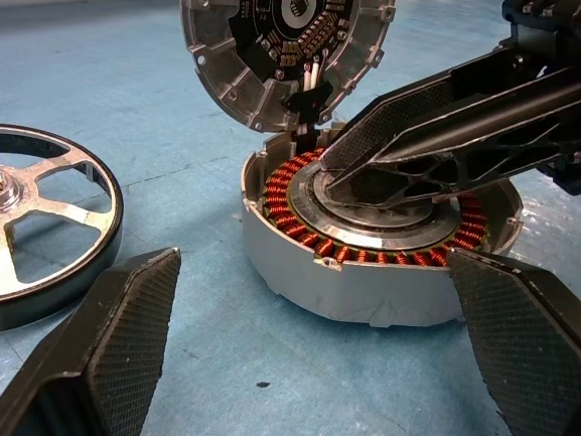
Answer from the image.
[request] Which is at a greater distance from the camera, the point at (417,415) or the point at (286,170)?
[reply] point at (286,170)
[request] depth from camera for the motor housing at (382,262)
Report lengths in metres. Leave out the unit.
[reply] 0.111
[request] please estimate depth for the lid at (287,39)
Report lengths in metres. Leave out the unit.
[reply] 0.138
